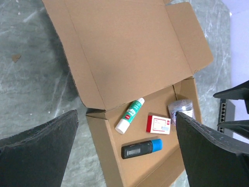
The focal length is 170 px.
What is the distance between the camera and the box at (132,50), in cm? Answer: 29.4 cm.
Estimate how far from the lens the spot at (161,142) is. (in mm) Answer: 376 mm.
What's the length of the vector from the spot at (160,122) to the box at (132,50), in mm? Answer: 175 mm.
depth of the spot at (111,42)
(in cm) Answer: 27.2 cm.
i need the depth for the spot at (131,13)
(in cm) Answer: 31.8 cm.
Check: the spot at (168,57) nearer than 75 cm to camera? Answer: Yes.
